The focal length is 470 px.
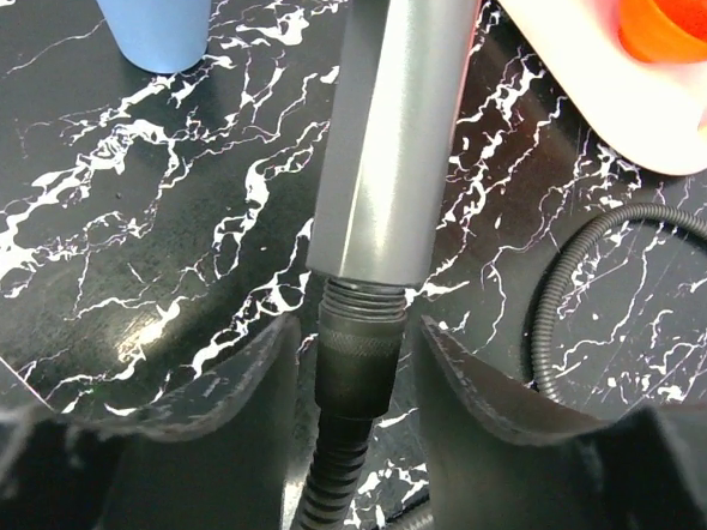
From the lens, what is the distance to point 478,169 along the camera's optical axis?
367 millimetres

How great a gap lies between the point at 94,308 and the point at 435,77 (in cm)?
24.8

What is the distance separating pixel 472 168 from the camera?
14.42 inches

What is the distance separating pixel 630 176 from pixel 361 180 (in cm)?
38.8

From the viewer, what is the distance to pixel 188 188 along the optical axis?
30.7 cm

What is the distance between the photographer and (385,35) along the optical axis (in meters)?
0.100

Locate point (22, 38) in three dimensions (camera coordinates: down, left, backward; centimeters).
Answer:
(-15.0, 22.0, -31.0)

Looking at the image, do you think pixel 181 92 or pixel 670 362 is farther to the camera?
pixel 670 362

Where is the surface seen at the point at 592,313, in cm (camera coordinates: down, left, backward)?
(3.7, -18.1, -35.3)

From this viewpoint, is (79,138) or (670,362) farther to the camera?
(670,362)

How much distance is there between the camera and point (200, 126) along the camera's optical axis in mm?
322

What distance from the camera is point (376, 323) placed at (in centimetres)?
11.5

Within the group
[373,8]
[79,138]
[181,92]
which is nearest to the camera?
[373,8]

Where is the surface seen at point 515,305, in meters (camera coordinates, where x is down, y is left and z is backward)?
(0.029, -0.118, -0.339)

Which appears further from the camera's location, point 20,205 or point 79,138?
point 79,138

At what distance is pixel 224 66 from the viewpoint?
34.1cm

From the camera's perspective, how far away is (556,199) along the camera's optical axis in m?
0.377

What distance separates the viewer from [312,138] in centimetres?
34.0

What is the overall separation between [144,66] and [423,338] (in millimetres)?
299

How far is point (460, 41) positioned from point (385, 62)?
2.0cm

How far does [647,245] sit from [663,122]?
106 millimetres

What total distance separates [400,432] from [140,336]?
16.6 centimetres

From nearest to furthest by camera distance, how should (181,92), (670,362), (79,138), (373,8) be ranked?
1. (373,8)
2. (79,138)
3. (181,92)
4. (670,362)
